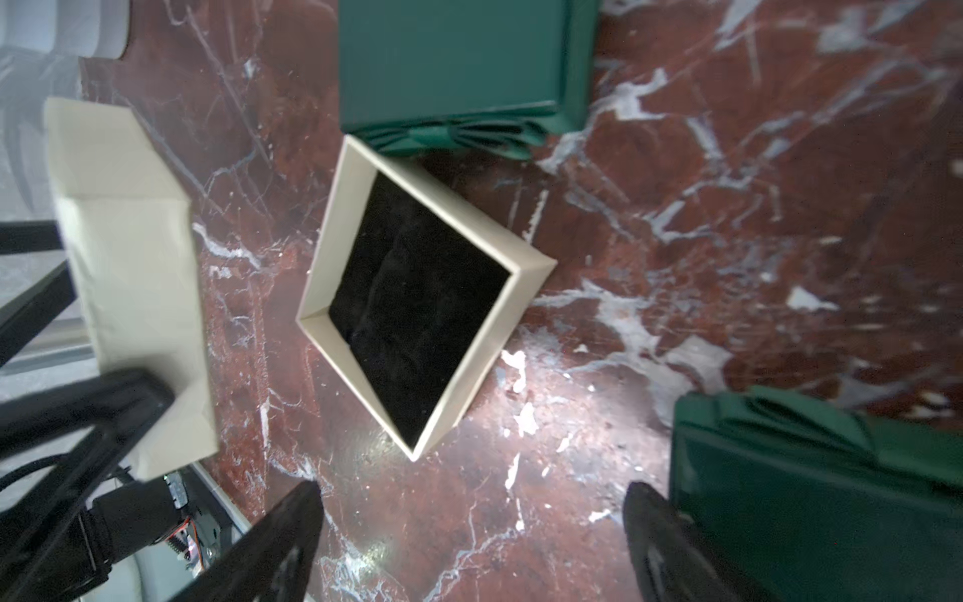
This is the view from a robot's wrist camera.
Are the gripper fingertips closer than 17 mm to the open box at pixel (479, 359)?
No.
